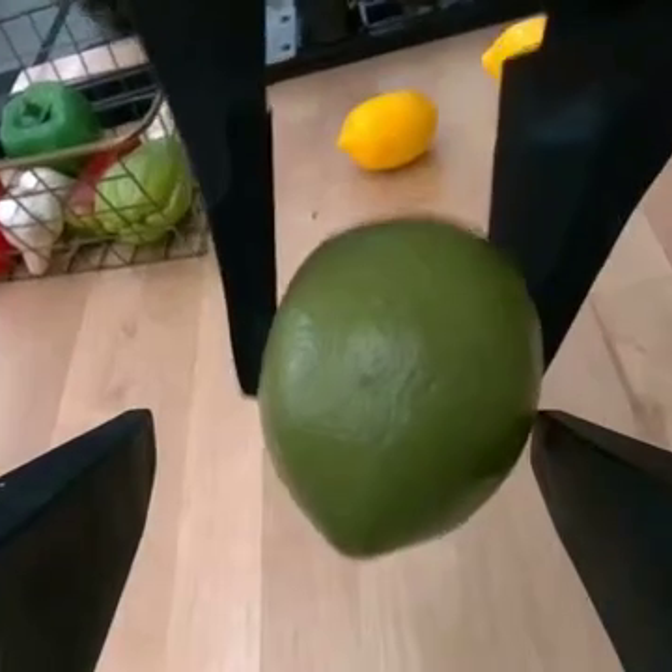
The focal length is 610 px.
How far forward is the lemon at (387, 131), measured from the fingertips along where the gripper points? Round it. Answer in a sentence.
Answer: Depth-wise, along the approach, the lemon at (387, 131) lies in front of the fingers by 0.35 metres.
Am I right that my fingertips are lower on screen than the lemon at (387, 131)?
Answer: Yes.
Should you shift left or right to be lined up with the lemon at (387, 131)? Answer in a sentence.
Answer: Relative to the end effector, the lemon at (387, 131) falls on the right.
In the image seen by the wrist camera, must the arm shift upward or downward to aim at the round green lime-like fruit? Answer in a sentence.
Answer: In the gripper's camera frame, the direction toward the round green lime-like fruit is up.
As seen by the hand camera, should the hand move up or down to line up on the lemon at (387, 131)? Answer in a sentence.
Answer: In the wrist camera frame, the gripper points at the lemon at (387, 131) by going up.
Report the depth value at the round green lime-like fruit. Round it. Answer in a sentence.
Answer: In this image, the depth of the round green lime-like fruit is roughly 0.08 metres.
